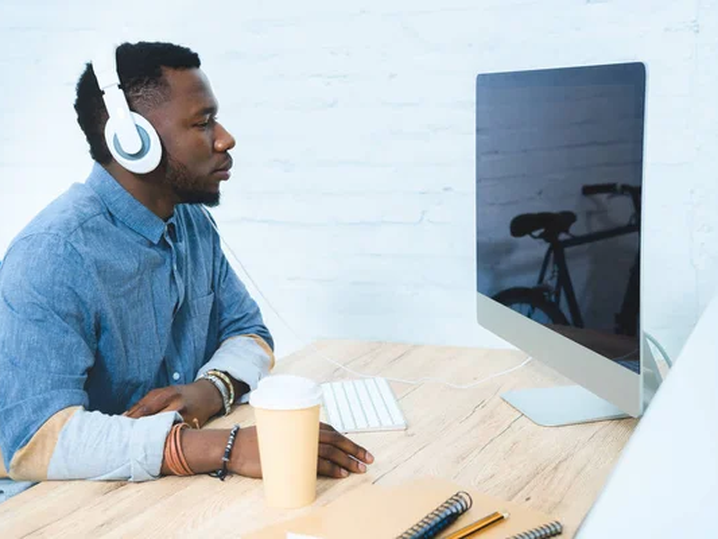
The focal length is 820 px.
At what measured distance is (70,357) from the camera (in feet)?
3.71

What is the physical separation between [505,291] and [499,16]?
0.62m

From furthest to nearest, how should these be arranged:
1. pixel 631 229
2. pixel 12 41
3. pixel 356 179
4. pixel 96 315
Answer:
pixel 12 41, pixel 356 179, pixel 96 315, pixel 631 229

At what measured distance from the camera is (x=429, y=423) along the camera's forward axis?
1.25 metres

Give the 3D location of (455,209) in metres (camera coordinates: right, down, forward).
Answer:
(0.21, -0.13, 1.78)

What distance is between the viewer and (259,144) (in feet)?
6.40

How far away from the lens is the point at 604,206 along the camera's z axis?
105cm

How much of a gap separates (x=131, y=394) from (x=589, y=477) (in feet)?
2.39

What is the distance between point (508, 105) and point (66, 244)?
712mm

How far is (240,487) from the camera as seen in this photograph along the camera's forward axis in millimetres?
1023

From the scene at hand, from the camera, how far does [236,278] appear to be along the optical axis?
5.38 feet

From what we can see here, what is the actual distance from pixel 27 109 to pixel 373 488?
1696mm

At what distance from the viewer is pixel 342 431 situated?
121 cm

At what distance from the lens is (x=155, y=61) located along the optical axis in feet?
4.50

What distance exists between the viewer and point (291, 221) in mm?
1953

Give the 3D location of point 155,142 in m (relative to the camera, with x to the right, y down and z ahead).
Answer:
(-0.33, -0.21, 1.33)

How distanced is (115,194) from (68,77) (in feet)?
3.36

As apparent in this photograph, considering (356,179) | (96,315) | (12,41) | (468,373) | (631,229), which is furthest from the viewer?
(12,41)

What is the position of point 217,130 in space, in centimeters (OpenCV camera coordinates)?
(-25, -24, 143)

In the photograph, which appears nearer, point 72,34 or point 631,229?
point 631,229

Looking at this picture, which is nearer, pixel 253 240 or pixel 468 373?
pixel 468 373

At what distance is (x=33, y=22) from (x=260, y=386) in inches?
66.3

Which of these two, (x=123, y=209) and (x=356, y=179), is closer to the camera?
(x=123, y=209)
